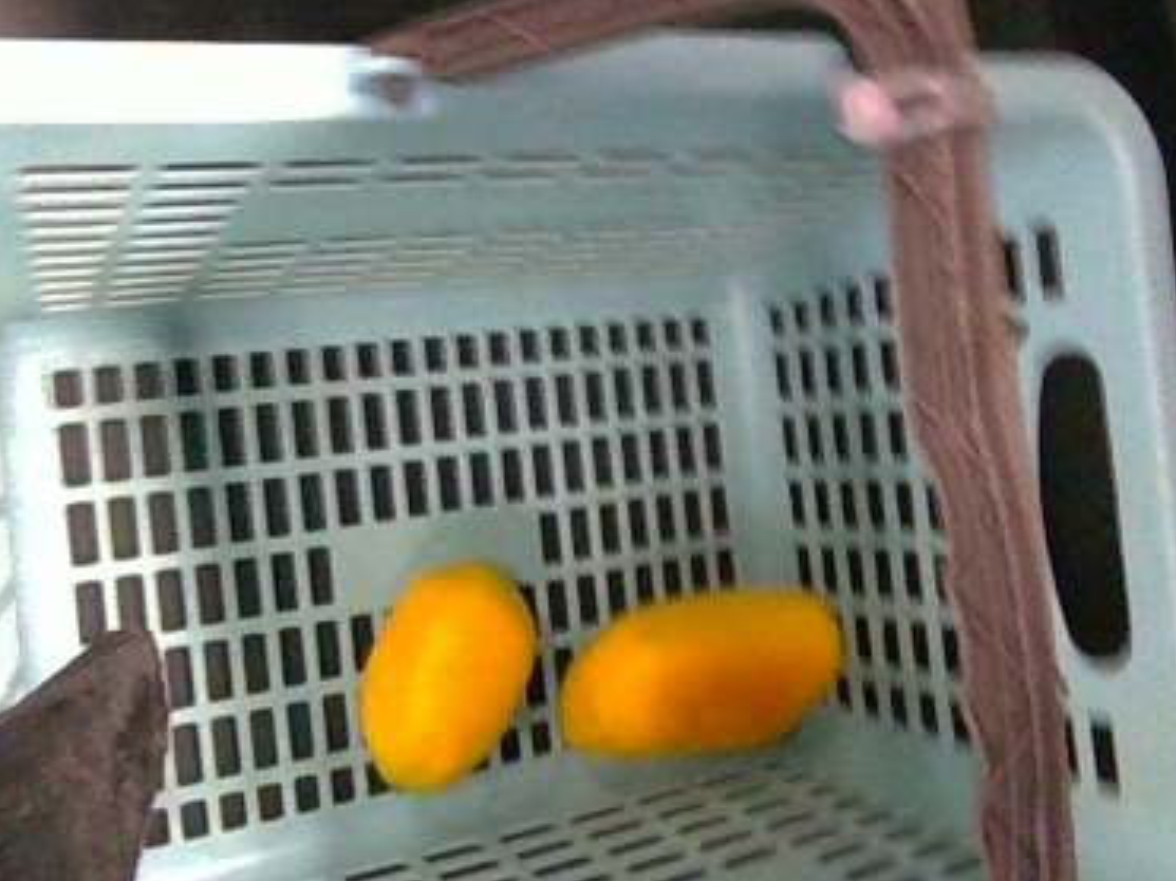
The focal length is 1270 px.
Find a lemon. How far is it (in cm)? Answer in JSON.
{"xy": [454, 654], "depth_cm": 44.0}
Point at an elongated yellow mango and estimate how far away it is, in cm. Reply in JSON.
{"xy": [721, 670], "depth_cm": 48.6}
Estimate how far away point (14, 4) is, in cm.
42.7
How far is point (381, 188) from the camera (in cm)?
35.3
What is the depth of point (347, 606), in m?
0.46
